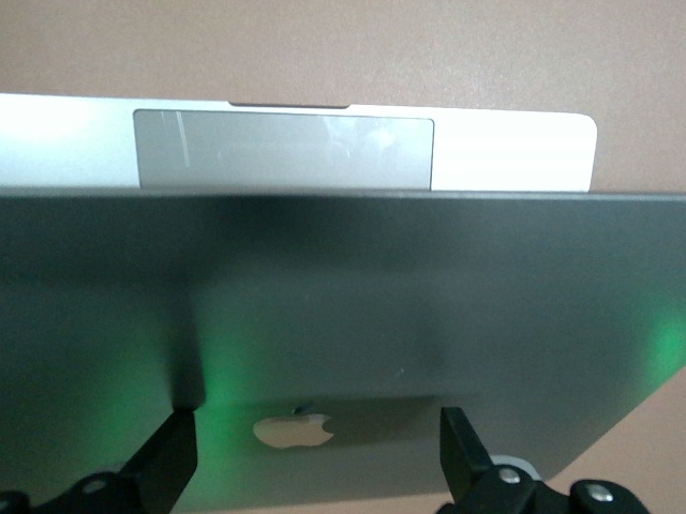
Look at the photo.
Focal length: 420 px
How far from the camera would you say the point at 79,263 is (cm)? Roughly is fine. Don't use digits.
Eleven centimetres
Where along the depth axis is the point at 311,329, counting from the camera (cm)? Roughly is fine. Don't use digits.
Thirteen centimetres
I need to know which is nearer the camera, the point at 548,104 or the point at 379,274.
The point at 379,274
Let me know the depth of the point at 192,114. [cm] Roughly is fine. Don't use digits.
Eighteen centimetres
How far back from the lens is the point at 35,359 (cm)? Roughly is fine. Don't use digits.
Thirteen centimetres
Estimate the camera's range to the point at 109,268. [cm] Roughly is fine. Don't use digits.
Eleven centimetres
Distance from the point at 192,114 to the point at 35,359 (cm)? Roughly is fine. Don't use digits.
Eleven centimetres
